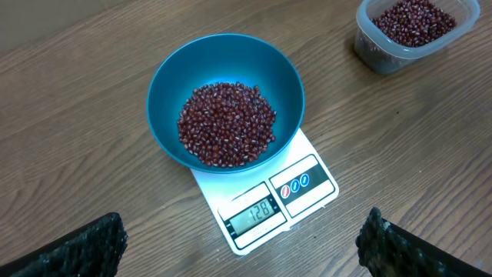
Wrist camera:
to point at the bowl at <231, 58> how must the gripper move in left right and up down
1.9 centimetres left and 2.4 centimetres up
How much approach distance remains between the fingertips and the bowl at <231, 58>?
About 26.2 centimetres
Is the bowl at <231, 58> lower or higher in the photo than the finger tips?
Higher
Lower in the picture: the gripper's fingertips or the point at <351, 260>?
The point at <351, 260>
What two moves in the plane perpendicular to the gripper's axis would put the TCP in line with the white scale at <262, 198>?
1.9 centimetres right and 12.9 centimetres down
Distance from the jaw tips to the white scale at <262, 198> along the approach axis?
About 17.3 centimetres
